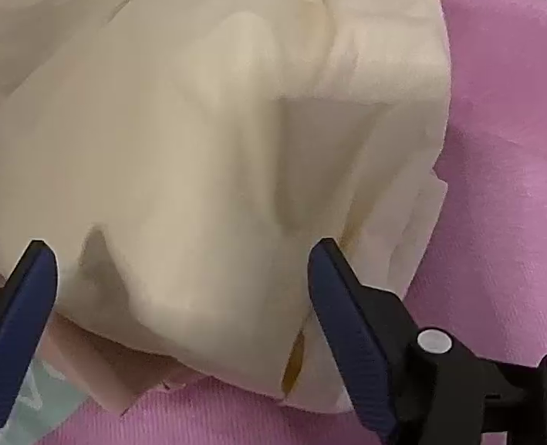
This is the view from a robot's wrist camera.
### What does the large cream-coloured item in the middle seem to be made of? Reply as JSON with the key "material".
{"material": "fabric"}

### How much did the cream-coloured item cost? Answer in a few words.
Can't tell from the photo.

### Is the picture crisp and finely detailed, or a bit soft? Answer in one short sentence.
The picture is a bit soft, with little fine detail.

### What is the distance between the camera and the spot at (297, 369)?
0.139 meters

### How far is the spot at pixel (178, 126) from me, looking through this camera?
0.148 meters

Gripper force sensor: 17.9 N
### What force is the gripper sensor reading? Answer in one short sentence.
The gripper force sensor reads 17.9 N.

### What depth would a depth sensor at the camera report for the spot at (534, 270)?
0.178 meters

